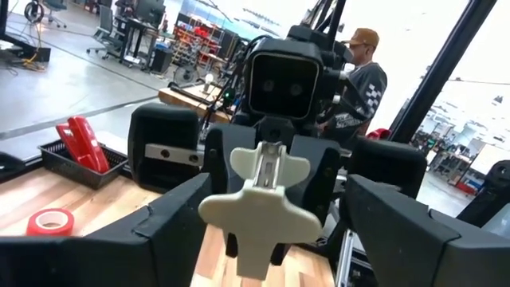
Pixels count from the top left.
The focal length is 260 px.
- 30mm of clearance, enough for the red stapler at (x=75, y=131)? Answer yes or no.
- no
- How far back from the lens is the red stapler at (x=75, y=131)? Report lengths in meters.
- 0.599m
